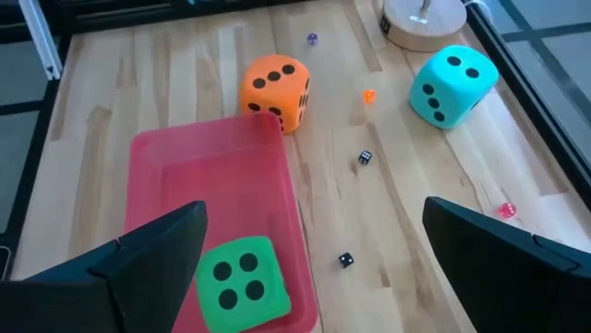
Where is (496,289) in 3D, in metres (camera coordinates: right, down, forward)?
(0.051, 0.031, 0.074)

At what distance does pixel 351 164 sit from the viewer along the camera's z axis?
1.372ft

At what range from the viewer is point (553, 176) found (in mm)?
399

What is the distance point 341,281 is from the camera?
35.0 cm

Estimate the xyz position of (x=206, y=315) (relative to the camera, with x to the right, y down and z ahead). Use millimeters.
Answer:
(-78, 134, 267)

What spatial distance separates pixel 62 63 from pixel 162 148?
12.23 inches

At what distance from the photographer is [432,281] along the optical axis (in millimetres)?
346

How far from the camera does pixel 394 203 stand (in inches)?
15.36

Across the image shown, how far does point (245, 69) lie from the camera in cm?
50.6

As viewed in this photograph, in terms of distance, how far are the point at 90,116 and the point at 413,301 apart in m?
0.529

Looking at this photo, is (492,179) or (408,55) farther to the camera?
(408,55)

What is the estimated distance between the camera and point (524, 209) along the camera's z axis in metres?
0.380

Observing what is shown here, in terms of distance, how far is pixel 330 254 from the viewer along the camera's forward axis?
0.364 m

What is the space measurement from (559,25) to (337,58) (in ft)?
6.633

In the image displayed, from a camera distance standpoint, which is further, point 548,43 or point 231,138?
point 548,43

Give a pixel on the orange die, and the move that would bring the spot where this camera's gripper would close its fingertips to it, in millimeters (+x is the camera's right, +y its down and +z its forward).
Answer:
[275,88], offset (-33, -117, 275)

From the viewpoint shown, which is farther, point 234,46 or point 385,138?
point 234,46

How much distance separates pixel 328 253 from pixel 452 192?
0.602 feet
